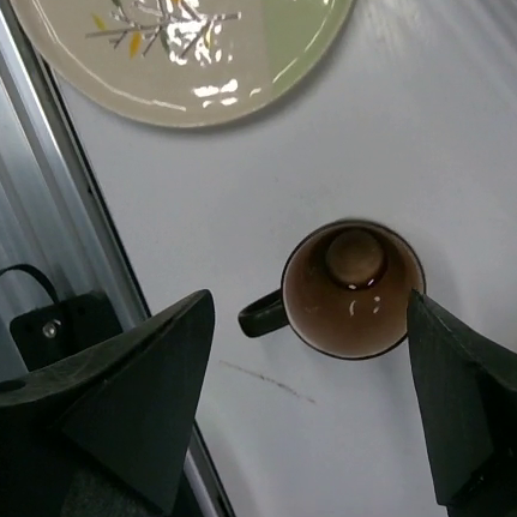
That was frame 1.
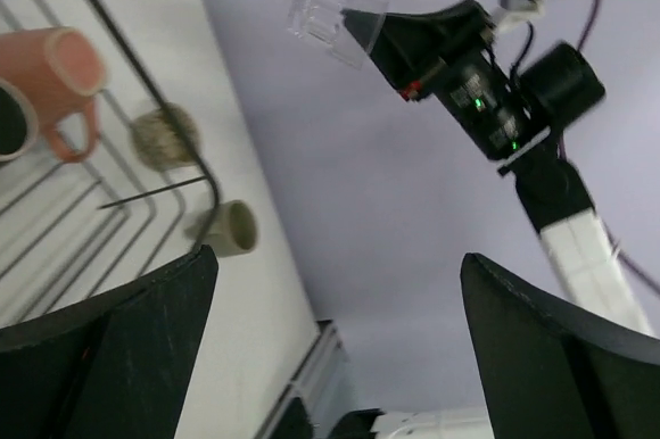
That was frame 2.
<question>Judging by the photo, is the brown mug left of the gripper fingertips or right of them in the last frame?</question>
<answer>left</answer>
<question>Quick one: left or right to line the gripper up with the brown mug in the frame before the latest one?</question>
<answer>right</answer>
